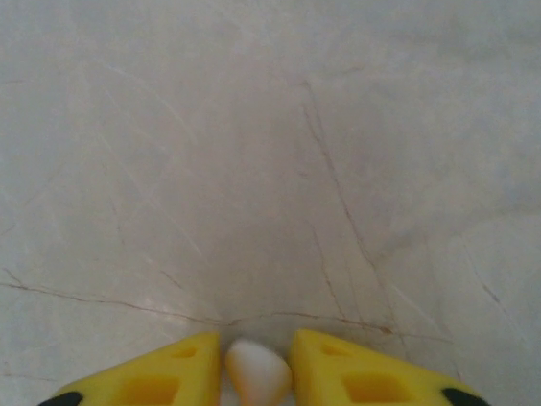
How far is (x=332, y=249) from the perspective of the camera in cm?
8.6

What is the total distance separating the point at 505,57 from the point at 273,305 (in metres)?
0.071

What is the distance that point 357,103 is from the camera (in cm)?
8.0

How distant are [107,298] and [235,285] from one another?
0.035 meters

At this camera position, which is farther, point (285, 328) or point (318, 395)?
point (285, 328)

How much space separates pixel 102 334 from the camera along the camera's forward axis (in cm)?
9.9

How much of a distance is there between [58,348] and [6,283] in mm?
23

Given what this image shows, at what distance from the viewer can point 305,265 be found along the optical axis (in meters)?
0.088

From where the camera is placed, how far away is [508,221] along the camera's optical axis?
80 mm

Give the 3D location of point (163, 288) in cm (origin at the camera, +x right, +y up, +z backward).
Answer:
(-2.7, -2.2, -9.4)

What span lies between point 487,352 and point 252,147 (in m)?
0.069

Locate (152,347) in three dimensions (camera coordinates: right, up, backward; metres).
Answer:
(-0.031, -0.038, -0.097)

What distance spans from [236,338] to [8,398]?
0.249ft

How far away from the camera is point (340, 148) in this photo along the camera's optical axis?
0.270 ft

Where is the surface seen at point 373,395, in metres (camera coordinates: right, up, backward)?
(0.020, -0.037, -0.072)

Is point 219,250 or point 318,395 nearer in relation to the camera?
point 318,395

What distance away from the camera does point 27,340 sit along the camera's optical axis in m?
0.103

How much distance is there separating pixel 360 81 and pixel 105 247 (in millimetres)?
73

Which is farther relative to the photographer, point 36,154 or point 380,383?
point 36,154

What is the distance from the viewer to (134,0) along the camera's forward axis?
84 millimetres

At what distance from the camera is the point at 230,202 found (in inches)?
3.46
